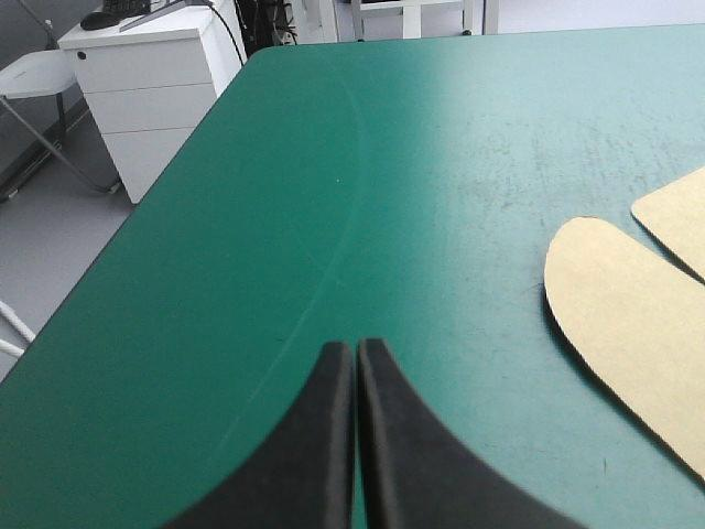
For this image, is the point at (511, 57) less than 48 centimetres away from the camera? nope
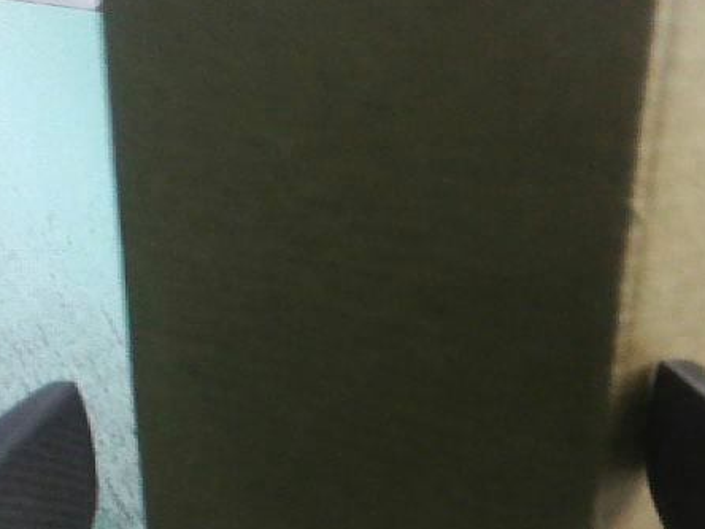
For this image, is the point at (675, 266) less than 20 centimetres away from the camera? yep
